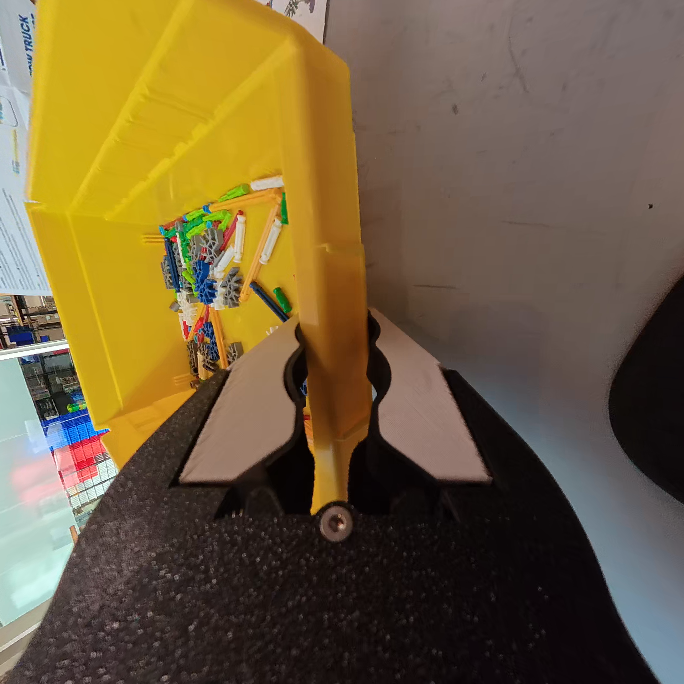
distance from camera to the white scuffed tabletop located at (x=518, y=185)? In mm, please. About 142 mm from the camera.
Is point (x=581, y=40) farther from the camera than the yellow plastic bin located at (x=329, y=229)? Yes.
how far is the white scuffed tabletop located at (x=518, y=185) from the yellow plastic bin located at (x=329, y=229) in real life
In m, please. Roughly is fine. roughly 0.11 m
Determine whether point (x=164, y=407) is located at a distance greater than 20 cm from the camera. Yes.
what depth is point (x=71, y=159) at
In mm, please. Looks like 166 mm.
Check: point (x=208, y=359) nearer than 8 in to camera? No.
